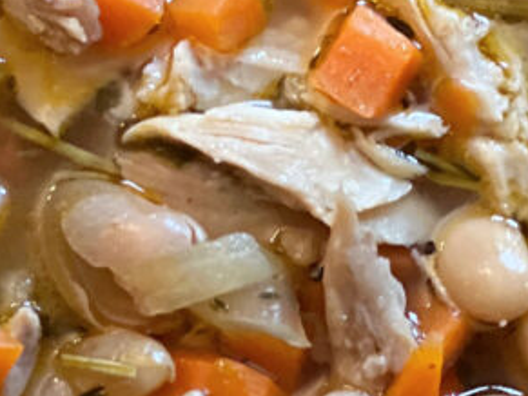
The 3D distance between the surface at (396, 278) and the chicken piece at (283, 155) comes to 1.9 centimeters.
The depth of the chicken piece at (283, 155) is 25.5 centimeters.
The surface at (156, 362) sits 25.4 centimeters from the camera.
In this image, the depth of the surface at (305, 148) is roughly 25.5 centimeters.
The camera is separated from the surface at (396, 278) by 25.7 centimeters.
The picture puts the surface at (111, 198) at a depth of 25.6 centimeters.
